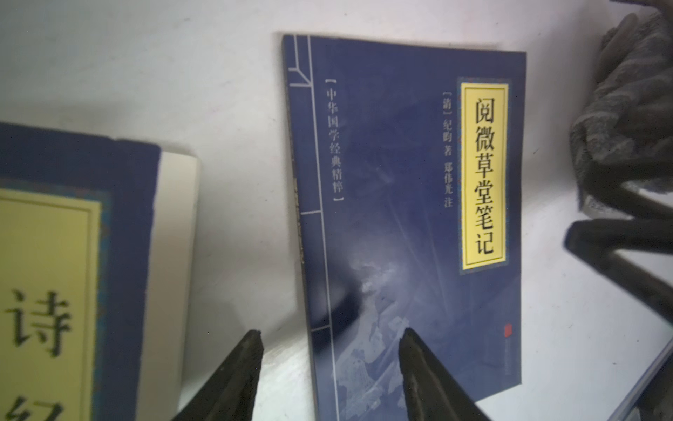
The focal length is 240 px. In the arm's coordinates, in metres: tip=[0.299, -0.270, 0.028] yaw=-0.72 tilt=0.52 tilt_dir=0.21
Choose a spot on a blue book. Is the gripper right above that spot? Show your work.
Blue book: pixel (407, 119)
Where the gripper would land: (319, 314)
Gap right in the picture ≈ 0.046 m
Gap up in the picture ≈ 0.091 m
Picture right, in the arm's axes = (cos(yaw), sin(yaw)) = (cos(-0.72), sin(-0.72)) = (0.752, -0.659)
Picture up, in the arm's axes = (-sin(yaw), cos(yaw)) = (0.659, 0.752)
Move = gap right × picture right + gap up × picture up = 0.046 × (0.752, -0.659) + 0.091 × (0.659, 0.752) = (0.095, 0.038) m
Goal = tip + move = (0.299, -0.270) + (0.095, 0.038) = (0.394, -0.232) m
Length of the move = √(0.095² + 0.038²) = 0.102 m
Lined up (within 0.02 m)? 0.102 ≥ 0.02, so no
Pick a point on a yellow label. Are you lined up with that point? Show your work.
Yellow label: pixel (482, 97)
Where the gripper would land: (319, 314)
Gap right in the picture ≈ 0.095 m
Gap up in the picture ≈ 0.106 m
Picture right, in the arm's axes = (cos(yaw), sin(yaw)) = (cos(-0.72), sin(-0.72)) = (0.752, -0.659)
Picture up, in the arm's axes = (-sin(yaw), cos(yaw)) = (0.659, 0.752)
Move = gap right × picture right + gap up × picture up = 0.095 × (0.752, -0.659) + 0.106 × (0.659, 0.752) = (0.141, 0.017) m
Goal = tip + move = (0.299, -0.270) + (0.141, 0.017) = (0.440, -0.253) m
Length of the move = √(0.141² + 0.017²) = 0.142 m
Lined up (within 0.02 m)? 0.142 ≥ 0.02, so no
